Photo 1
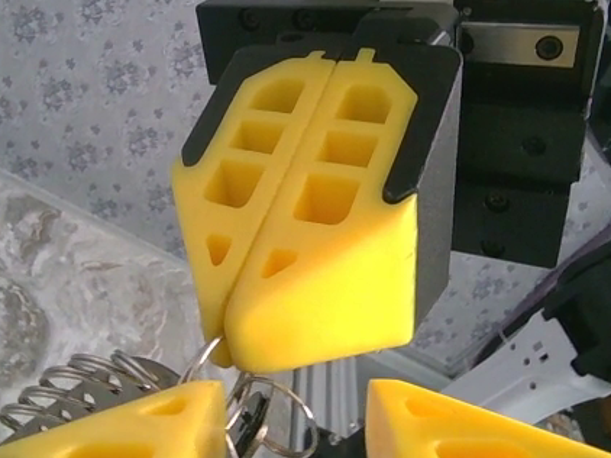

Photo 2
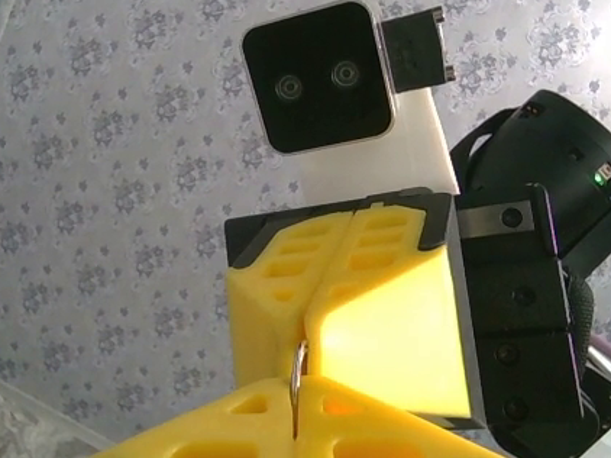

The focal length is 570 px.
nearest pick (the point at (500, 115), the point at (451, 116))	the point at (500, 115)
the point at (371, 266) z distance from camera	13 cm
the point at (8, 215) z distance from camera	72 cm
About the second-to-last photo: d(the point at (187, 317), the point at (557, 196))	60 cm
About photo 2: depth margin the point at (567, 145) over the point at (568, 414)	7 cm
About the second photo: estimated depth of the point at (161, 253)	72 cm
